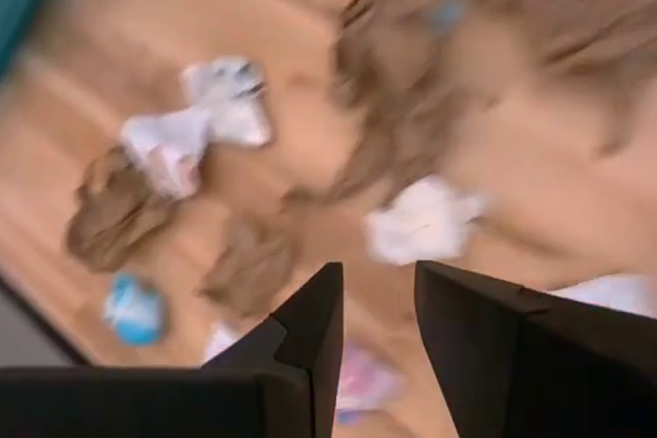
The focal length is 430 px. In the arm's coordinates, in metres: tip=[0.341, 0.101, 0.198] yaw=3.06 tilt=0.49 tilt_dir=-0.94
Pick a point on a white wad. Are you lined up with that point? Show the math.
White wad: at (426, 219)
Going straight down, the gripper lands at: (445, 233)
Offset right in the picture ~ -0.013 m
Offset up in the picture ~ 0.010 m
Picture right, in the arm's axes = (cos(yaw), sin(yaw)) = (cos(3.06), sin(3.06)) = (-0.997, 0.082)
Picture up, in the arm's axes = (-sin(yaw), cos(yaw)) = (-0.082, -0.997)
Move = offset right * picture right + offset up * picture up = -0.013 * (-0.997, 0.082) + 0.010 * (-0.082, -0.997) = (0.012, -0.011) m
New position = tip + move = (0.341, 0.101) + (0.012, -0.011) = (0.353, 0.090) m
Length of the move = sqrt(0.012**2 + (-0.011)**2) = 0.016 m
Lined up (within 0.02 m)? 0.016 < 0.02, so yes
